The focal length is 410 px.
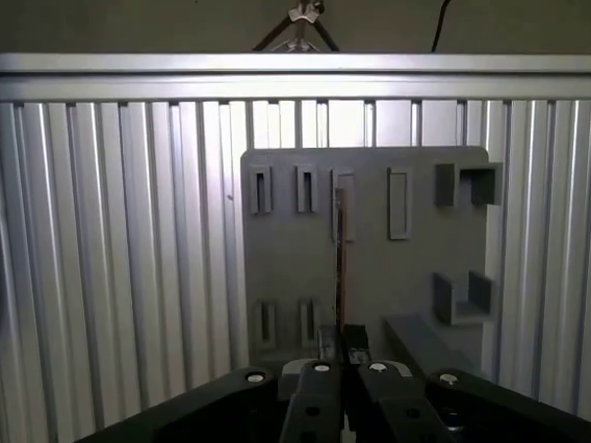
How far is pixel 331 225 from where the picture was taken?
338 mm

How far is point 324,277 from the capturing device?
1.125 ft

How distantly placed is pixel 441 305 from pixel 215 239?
19.4 centimetres

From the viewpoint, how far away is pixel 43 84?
32.4 cm

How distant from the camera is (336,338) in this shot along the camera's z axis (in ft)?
0.493

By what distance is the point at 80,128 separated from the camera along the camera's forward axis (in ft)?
1.080

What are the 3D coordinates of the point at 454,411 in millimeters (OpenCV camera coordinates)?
(43, 52, 109)

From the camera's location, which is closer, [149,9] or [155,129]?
[155,129]

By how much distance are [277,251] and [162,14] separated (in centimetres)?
95.7

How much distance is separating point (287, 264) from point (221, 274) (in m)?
0.057

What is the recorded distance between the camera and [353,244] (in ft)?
1.115

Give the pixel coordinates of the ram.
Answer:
(340, 254)

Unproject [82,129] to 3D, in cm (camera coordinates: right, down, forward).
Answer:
(-16.8, -7.3, 32.9)

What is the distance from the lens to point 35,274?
0.341 meters

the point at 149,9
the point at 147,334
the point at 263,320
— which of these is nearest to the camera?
the point at 263,320

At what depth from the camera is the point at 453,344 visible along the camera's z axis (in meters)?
0.357

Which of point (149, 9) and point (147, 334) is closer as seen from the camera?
point (147, 334)

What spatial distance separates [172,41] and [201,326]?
92.9 cm
